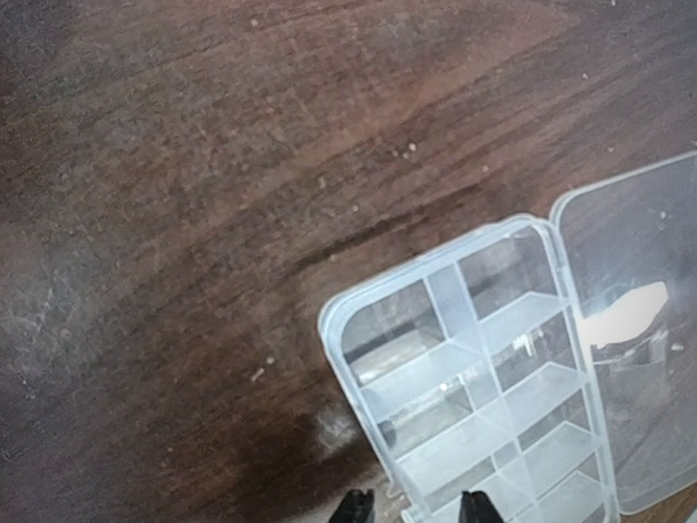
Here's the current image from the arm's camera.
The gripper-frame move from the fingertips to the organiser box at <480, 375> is 0.017 m right, 0.015 m up and 0.034 m forward.
